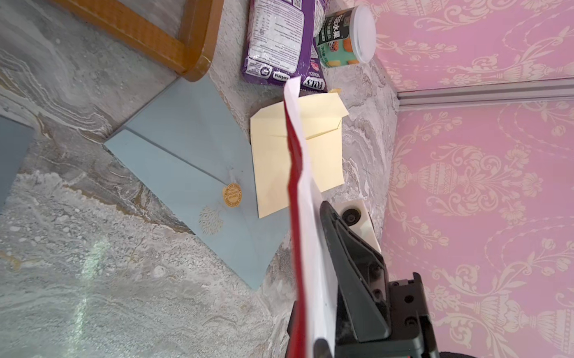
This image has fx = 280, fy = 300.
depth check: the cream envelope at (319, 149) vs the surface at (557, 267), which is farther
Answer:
The surface at (557, 267).
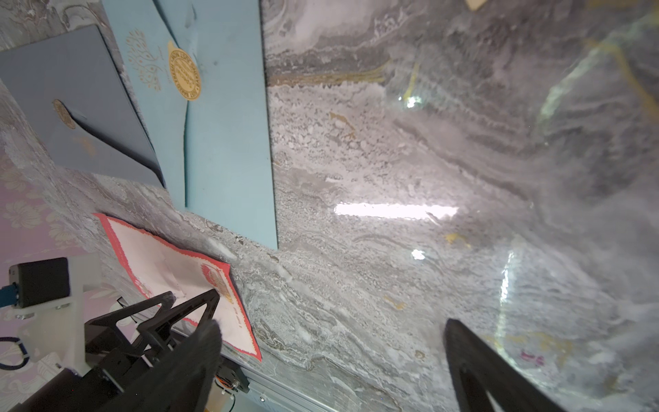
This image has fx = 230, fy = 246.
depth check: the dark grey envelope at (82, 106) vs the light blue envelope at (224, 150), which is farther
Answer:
The dark grey envelope.
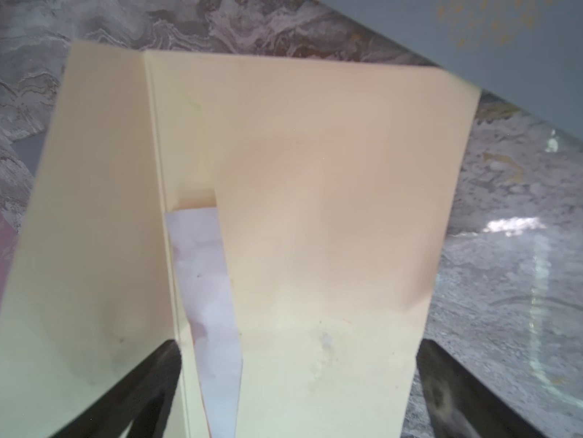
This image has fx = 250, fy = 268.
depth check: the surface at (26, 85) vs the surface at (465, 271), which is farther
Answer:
The surface at (26, 85).
